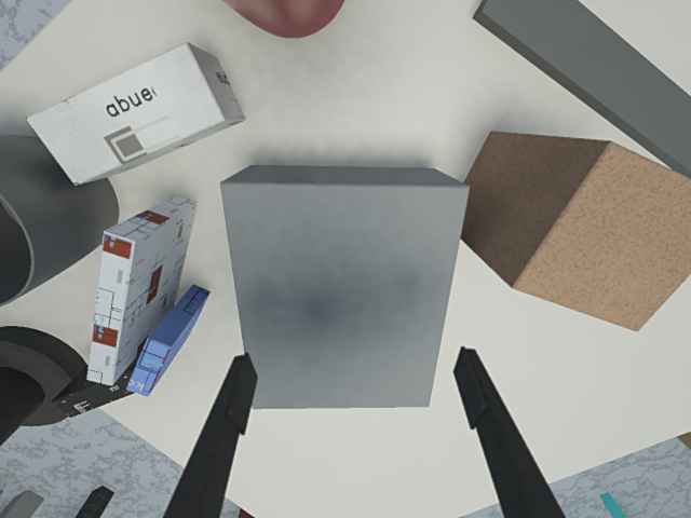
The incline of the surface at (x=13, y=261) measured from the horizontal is 86°.
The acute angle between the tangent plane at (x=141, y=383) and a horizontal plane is 0°.
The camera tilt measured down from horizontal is 66°.
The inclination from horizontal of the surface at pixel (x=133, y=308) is 90°.
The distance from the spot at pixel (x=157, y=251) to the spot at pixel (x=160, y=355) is 60 millimetres.
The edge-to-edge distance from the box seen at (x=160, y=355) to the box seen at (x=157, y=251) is 5 millimetres.
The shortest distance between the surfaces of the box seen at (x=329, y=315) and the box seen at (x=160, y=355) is 39 millimetres.
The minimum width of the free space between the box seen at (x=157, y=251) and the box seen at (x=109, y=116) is 24 millimetres.
